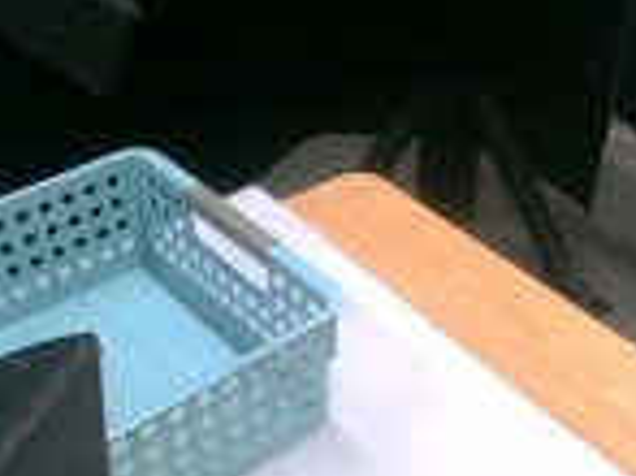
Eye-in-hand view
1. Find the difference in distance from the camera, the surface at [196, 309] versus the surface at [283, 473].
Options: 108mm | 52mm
108mm
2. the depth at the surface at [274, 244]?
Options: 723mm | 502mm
502mm
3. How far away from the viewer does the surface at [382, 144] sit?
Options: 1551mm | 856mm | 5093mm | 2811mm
1551mm
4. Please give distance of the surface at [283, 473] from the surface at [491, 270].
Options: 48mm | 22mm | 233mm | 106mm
233mm
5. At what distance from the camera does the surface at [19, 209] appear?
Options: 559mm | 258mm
559mm
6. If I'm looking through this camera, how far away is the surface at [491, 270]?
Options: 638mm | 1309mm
638mm
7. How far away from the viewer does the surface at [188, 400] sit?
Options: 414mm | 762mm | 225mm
414mm
